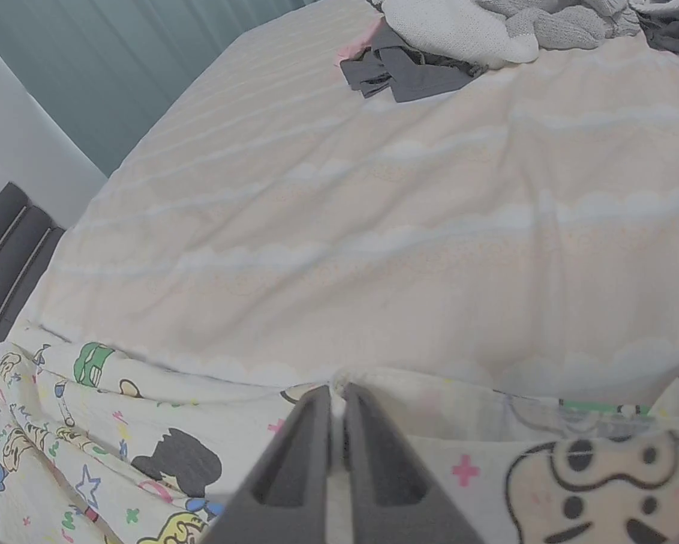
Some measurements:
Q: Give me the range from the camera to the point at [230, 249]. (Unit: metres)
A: It's 0.211m away.
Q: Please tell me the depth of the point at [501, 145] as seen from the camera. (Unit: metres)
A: It's 0.169m away.
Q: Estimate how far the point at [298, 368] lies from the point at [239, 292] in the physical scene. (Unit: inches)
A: Roughly 2.6in.
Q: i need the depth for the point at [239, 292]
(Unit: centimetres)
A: I'd estimate 18.5cm.
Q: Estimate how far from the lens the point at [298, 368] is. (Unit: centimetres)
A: Its depth is about 14.4cm.
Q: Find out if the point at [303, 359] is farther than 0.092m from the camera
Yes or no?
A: Yes.
